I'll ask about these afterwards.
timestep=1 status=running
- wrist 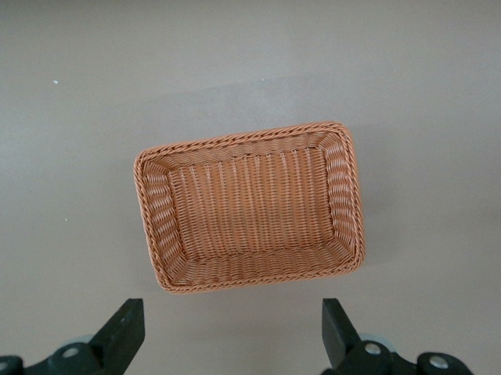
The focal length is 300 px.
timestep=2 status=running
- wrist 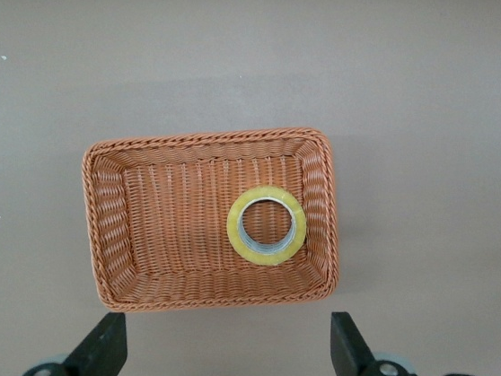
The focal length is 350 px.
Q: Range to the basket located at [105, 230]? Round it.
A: The range from the camera to the basket located at [105, 230] is 50 centimeters.
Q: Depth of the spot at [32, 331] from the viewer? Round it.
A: Measured from the camera, the spot at [32, 331] is 56 centimeters away.
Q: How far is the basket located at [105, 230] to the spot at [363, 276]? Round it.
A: The straight-line distance between the basket located at [105, 230] and the spot at [363, 276] is 40 centimeters.
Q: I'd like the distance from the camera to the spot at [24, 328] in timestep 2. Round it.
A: Measured from the camera, the spot at [24, 328] in timestep 2 is 56 centimeters away.
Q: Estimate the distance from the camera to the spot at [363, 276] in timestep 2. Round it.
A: Relative to the camera, the spot at [363, 276] in timestep 2 sits at a depth of 55 centimeters.
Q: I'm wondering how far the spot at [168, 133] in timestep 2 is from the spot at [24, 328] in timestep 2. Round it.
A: distance from the spot at [24, 328] in timestep 2 to the spot at [168, 133] in timestep 2 is roughly 39 centimeters
